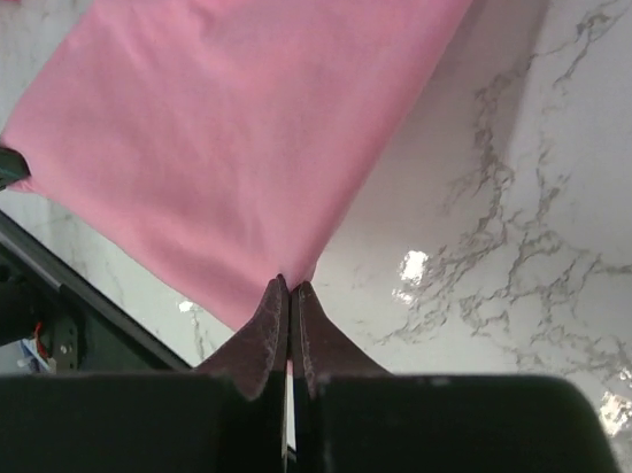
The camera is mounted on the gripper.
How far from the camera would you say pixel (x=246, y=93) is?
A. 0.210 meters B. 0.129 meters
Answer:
A.
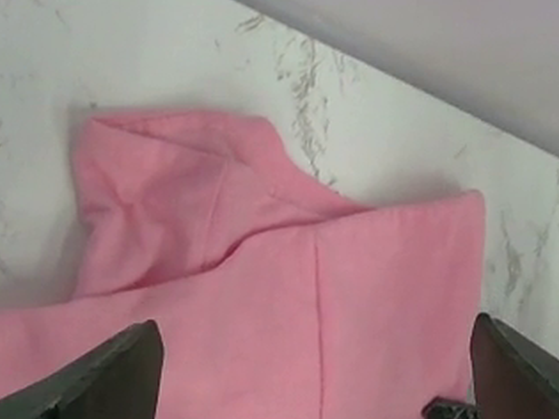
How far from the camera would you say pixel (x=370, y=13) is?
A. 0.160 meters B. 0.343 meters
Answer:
B.
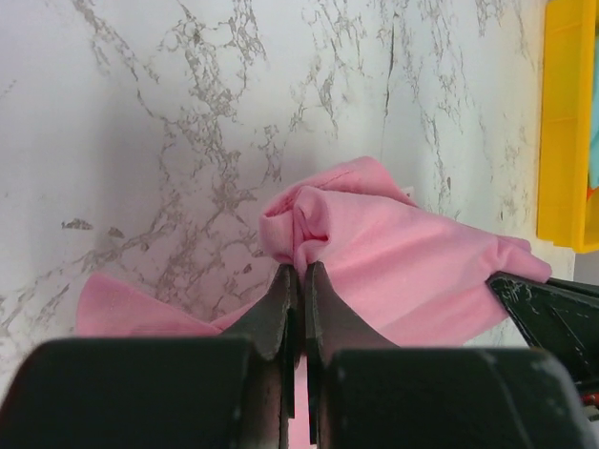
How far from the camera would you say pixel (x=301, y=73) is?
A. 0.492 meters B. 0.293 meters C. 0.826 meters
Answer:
B.
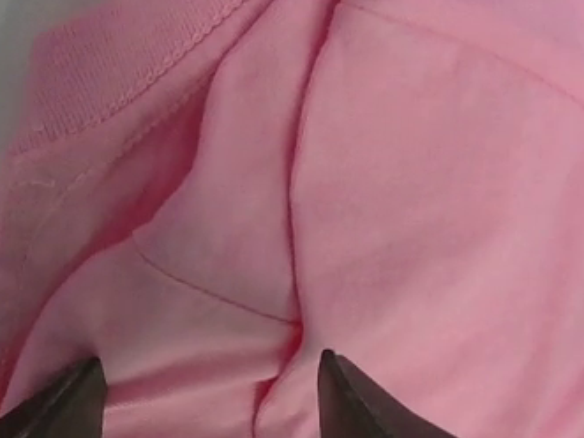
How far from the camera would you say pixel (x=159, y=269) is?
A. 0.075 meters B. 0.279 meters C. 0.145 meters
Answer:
C.
